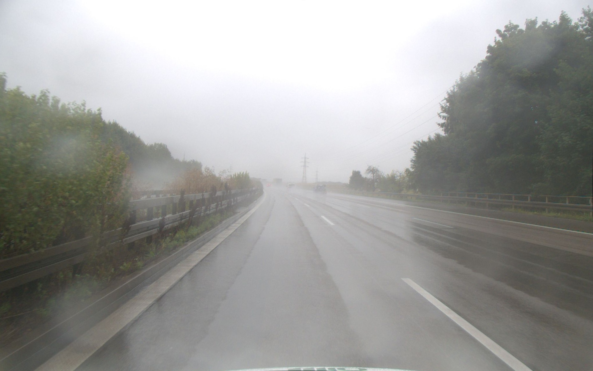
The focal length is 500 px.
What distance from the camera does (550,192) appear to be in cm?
3357

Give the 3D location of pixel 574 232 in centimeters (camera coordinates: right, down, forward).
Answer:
(958, 166, 1747)

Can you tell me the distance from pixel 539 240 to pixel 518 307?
9.08 m

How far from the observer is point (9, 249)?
4.94 metres

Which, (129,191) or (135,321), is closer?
(135,321)

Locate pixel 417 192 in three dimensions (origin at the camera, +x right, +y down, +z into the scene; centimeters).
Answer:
(1241, 101, 5339)

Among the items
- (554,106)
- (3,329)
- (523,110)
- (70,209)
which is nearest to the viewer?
(3,329)

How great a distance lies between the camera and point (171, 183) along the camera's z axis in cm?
2122

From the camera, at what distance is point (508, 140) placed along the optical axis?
41.0 m

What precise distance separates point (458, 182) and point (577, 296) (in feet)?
153

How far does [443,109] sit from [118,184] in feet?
228

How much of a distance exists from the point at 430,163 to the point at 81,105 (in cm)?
5372

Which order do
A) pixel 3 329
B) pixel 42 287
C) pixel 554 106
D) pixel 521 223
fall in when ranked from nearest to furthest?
pixel 3 329, pixel 42 287, pixel 521 223, pixel 554 106

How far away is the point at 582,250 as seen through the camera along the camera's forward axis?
12.3 metres

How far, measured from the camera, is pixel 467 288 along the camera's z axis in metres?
7.54

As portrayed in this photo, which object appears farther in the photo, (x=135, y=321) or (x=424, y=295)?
(x=424, y=295)

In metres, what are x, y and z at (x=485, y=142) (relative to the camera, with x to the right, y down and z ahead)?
(16.62, -3.42, 45.11)

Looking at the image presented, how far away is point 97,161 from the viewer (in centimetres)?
649

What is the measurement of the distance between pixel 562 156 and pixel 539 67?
13.8m

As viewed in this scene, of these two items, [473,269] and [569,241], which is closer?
[473,269]

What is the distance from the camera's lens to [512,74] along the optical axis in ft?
131

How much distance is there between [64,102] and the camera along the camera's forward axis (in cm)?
603

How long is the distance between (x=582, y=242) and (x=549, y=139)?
61.6ft
